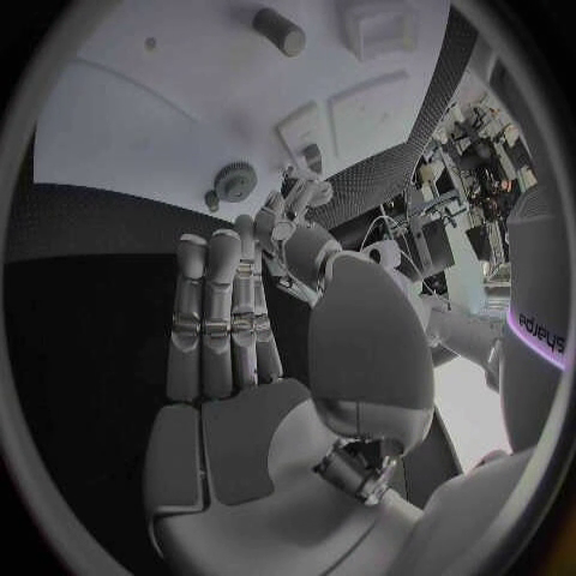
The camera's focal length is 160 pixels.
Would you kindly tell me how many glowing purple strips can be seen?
Just one

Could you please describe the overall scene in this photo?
A grey robotic hand with jointed fingers reaches toward a pale work surface that holds a toothed gear, a cylinder and some other parts. On the right there is a cluttered background with cables and equipment, along with a robot part bearing a glowing purple strip. The view is circular and distorted, as if taken through a wide-angle lens.

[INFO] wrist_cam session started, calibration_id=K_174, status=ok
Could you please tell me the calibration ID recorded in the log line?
K_174

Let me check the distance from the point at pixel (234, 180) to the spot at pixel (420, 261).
128.4 cm

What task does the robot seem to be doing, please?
It seems to be handling or assembling mechanical parts, such as a gear, at a work surface.

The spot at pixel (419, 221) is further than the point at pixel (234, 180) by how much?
72.5 cm

